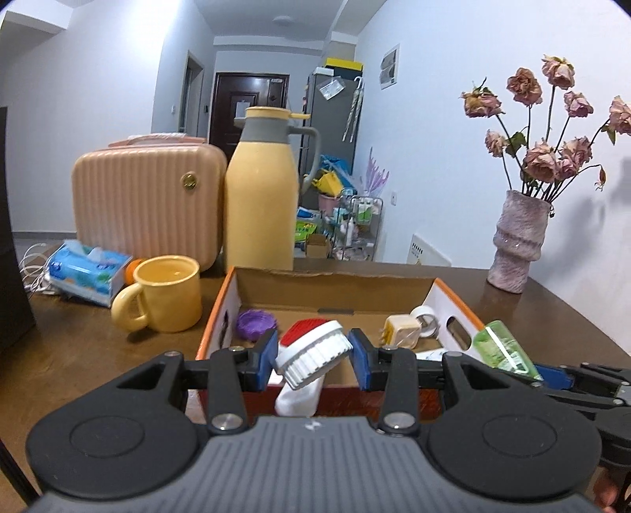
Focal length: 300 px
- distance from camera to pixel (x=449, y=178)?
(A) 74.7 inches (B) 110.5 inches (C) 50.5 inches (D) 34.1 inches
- (C) 50.5 inches
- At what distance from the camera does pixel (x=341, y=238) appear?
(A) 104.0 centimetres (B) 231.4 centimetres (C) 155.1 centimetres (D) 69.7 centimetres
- (B) 231.4 centimetres
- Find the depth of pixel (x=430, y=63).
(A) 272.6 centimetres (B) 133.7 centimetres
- (B) 133.7 centimetres
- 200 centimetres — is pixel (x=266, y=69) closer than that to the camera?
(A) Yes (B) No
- (B) No
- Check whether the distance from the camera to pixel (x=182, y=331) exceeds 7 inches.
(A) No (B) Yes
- (B) Yes
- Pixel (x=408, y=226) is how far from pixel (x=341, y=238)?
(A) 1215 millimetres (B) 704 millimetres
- (B) 704 millimetres
